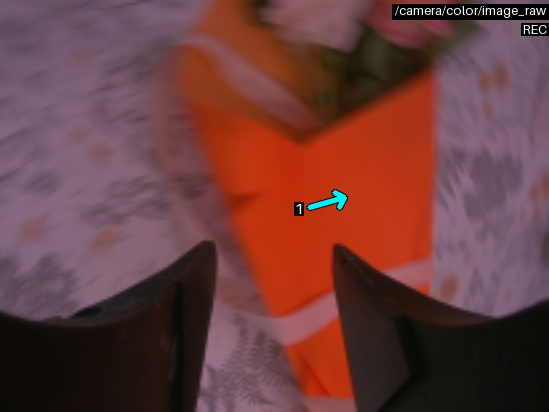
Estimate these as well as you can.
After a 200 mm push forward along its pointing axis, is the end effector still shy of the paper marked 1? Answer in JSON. {"answer": false}
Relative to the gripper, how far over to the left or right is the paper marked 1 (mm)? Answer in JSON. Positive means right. {"right_mm": 61}
